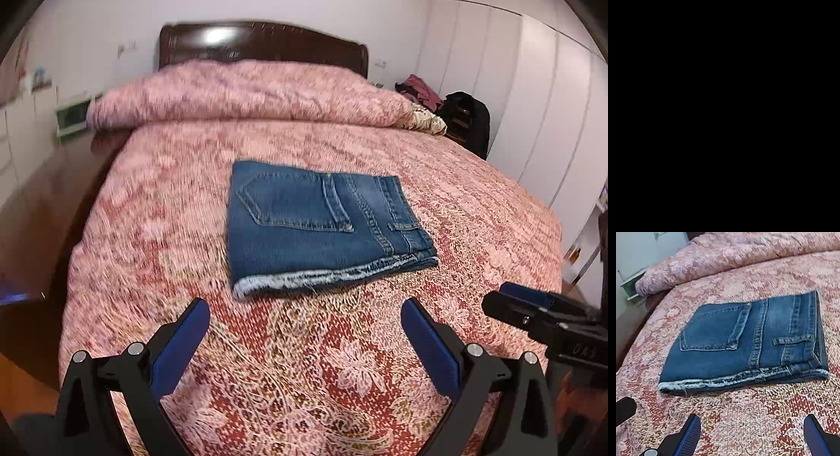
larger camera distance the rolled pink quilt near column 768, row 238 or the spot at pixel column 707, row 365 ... The rolled pink quilt near column 768, row 238
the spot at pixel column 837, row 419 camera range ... 16.5 cm
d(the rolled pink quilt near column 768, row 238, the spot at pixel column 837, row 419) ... 84.3 cm
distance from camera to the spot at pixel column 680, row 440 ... 8.5 cm
